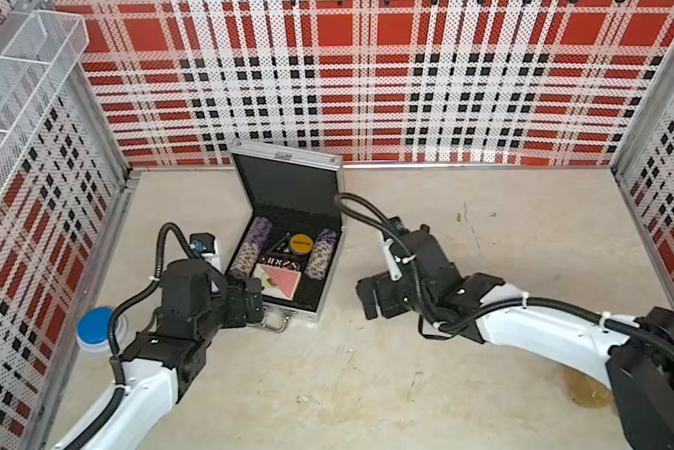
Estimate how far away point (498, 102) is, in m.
1.158
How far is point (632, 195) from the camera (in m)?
1.235
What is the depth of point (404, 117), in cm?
119.2
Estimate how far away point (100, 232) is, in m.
1.183
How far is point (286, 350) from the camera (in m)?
0.956
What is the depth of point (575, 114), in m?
1.165
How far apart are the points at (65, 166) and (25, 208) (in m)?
0.157
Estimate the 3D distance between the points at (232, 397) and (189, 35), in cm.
67.2
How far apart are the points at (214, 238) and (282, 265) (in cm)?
27.7
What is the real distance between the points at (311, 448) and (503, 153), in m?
0.800
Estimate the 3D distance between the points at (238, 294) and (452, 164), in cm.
70.0
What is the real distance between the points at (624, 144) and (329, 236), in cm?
72.3
